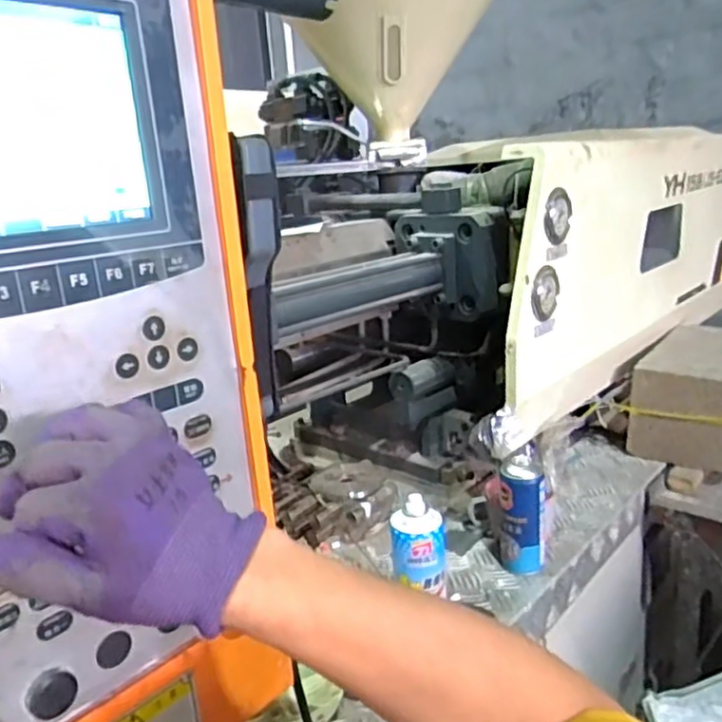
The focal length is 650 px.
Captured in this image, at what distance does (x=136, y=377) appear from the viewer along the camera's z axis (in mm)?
433

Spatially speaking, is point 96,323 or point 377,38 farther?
point 377,38

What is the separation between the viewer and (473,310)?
1.131m

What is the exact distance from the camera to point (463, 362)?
119.7cm

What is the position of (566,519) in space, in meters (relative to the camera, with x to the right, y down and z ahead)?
(0.344, 0.264, 1.093)

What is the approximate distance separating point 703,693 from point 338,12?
1.313 m

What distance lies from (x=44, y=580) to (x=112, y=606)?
31 millimetres

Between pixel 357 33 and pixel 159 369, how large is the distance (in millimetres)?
882

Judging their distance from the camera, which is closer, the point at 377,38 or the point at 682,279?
the point at 377,38

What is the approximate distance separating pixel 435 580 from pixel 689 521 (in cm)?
58.6

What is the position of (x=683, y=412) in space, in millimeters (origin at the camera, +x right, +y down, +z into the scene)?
(601, 96, 1218)

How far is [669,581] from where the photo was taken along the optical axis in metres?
1.199

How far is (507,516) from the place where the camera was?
3.110 ft

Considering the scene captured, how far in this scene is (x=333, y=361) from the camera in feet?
4.332

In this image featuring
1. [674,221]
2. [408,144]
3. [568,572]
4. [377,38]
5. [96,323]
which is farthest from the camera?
[674,221]

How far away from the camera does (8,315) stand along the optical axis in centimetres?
36.9

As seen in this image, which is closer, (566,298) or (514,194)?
(566,298)

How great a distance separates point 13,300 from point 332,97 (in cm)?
117.5

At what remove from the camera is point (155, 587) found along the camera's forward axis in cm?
29.2

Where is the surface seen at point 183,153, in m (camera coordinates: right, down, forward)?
(-0.118, -0.138, 0.436)

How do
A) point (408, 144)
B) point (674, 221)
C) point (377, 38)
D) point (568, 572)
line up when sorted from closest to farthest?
point (568, 572) < point (377, 38) < point (408, 144) < point (674, 221)

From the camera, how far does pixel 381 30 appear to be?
108.7cm

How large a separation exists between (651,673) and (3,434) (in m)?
1.354
